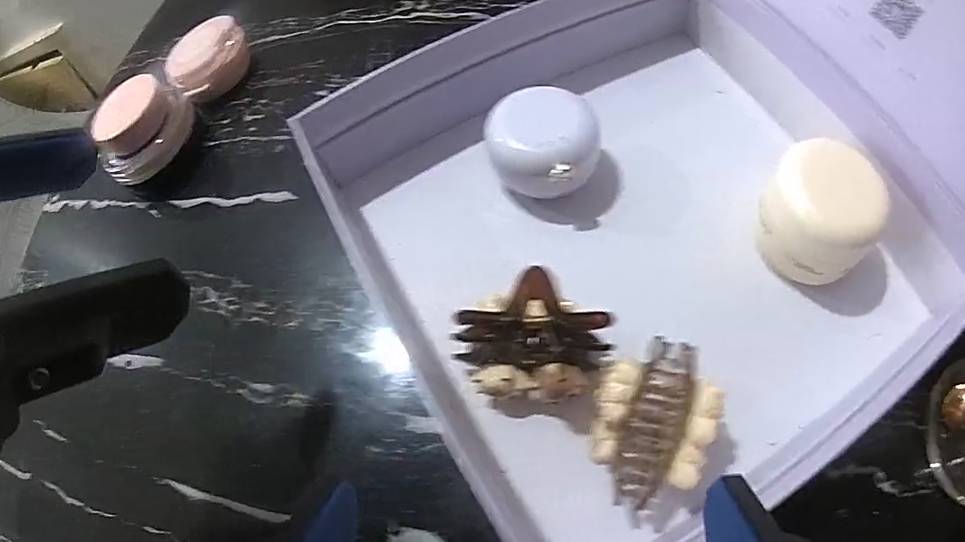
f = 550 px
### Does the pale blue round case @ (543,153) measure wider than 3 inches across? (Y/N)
N

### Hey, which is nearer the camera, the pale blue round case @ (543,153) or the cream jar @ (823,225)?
The cream jar

